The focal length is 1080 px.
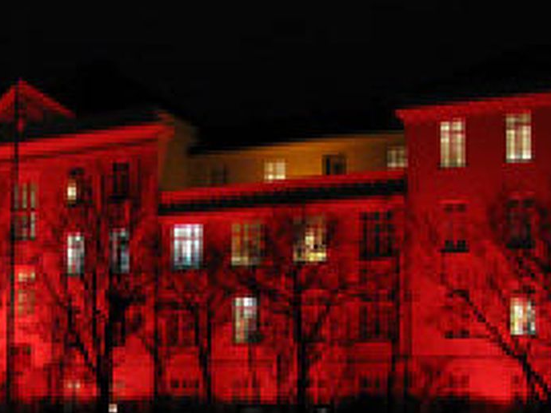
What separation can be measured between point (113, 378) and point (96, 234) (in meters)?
7.06

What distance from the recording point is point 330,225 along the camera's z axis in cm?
4841

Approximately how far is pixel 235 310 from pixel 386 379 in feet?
26.7

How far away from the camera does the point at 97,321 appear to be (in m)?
50.3

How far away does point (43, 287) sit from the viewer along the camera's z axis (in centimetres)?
5392

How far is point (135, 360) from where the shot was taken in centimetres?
5172

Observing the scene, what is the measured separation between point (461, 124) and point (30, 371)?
23.9 m

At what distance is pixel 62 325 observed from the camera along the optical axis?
51.7m

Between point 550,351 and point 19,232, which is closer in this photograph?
point 550,351

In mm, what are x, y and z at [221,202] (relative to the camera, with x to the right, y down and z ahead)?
(-2622, -190, 52117)

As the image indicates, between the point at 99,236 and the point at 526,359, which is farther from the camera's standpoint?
the point at 99,236

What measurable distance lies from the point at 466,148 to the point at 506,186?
2.45 meters

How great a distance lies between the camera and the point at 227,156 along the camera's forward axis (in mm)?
55827

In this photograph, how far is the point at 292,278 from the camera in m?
47.5

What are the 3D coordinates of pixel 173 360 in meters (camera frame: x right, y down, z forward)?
(-4.88, 7.37, 51.15)

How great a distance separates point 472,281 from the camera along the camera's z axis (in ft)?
151

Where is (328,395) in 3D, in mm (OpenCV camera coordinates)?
(2348, 8404, 47864)

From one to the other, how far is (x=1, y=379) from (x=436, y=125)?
949 inches

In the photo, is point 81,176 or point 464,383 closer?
point 464,383

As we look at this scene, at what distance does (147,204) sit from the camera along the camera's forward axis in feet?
175

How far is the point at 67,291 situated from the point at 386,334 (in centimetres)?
1521
